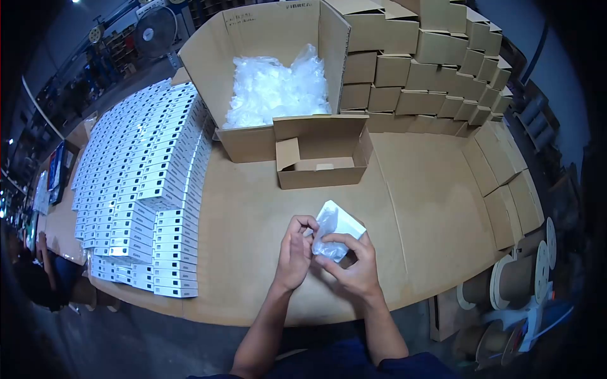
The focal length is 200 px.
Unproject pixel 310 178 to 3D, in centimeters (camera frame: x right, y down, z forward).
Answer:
(2.9, -2.9, 50.0)

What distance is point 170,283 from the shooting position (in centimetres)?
33.3

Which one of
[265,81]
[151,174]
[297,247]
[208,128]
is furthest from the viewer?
[208,128]

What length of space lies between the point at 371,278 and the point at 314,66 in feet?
1.773

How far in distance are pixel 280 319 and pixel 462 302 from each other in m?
1.499

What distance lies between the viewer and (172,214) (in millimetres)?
410

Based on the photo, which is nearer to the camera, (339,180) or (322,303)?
(322,303)

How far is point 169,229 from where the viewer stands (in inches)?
15.48

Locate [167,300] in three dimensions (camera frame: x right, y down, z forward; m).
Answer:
(-0.363, 0.308, 0.384)

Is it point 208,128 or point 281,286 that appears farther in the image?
point 208,128

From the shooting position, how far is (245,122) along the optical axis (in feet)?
1.506

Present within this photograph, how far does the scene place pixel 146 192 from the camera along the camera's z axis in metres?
0.339

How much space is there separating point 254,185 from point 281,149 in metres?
0.147

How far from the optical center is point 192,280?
40.0 cm

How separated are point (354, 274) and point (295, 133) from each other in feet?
1.104

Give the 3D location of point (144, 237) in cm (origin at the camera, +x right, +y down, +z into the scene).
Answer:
(-36.8, 11.4, 34.8)

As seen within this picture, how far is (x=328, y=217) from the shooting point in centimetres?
28.3

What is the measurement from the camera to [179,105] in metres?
0.457

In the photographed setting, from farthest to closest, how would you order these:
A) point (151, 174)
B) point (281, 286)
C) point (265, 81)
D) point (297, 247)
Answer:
point (265, 81), point (151, 174), point (281, 286), point (297, 247)

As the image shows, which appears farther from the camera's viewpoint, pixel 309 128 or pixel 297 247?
pixel 309 128

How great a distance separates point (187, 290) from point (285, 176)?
381 mm

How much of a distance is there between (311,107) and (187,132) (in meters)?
0.336

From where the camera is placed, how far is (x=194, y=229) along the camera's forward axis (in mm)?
461
